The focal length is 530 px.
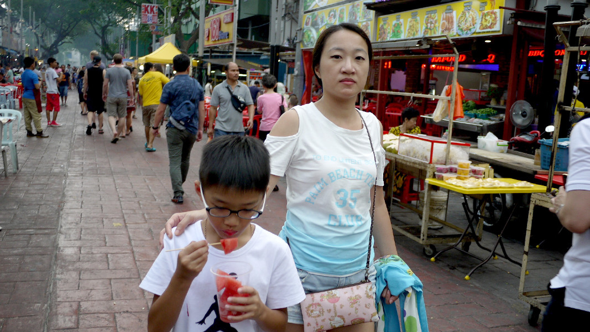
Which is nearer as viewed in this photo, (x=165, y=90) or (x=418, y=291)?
(x=418, y=291)

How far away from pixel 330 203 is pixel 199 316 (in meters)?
0.74

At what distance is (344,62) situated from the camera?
2.28m

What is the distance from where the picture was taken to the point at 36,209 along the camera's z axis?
6.61 m

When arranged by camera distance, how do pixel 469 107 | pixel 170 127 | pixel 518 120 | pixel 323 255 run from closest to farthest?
pixel 323 255, pixel 170 127, pixel 518 120, pixel 469 107

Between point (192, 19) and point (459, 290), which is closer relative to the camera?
point (459, 290)

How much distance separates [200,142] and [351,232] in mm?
12438

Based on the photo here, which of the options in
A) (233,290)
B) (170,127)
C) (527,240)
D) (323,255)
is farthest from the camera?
(170,127)

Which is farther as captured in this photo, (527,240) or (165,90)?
(165,90)

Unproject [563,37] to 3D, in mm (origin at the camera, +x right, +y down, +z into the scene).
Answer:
(2239, -1069, 4430)

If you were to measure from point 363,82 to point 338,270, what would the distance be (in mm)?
810

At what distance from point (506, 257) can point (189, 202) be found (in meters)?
4.23

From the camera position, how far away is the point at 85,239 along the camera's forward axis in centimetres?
559

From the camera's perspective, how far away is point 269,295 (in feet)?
6.08

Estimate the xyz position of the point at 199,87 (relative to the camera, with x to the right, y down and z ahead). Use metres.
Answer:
(-1.36, -1.13, 7.61)

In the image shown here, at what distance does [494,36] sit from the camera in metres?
10.6

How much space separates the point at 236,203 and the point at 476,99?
1489cm

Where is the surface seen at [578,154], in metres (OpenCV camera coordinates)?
(1.12, -0.04, 2.10)

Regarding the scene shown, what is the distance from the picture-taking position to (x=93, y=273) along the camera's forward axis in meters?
4.71

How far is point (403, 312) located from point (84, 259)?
367 centimetres

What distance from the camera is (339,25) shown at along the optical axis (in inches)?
94.0

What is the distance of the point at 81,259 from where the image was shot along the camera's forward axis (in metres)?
5.01

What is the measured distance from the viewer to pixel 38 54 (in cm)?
7569
